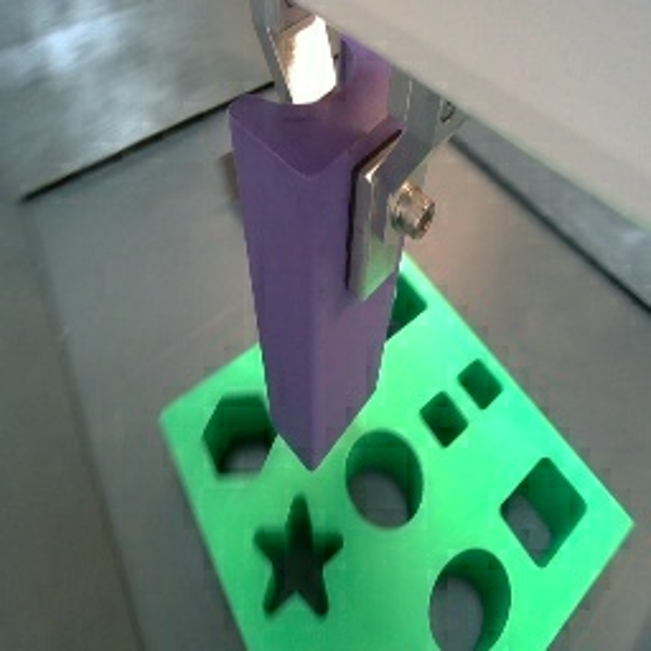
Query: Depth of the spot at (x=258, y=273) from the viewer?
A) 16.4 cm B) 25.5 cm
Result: A
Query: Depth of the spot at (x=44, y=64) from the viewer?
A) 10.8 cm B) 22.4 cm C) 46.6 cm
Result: C
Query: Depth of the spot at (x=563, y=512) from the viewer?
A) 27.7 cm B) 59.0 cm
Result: A
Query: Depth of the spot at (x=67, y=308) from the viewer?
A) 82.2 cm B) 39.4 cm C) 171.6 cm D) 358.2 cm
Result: B
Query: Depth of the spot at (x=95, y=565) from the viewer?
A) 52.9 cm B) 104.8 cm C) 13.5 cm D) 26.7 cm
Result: D
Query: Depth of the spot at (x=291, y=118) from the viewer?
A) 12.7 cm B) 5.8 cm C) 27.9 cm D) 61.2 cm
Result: A
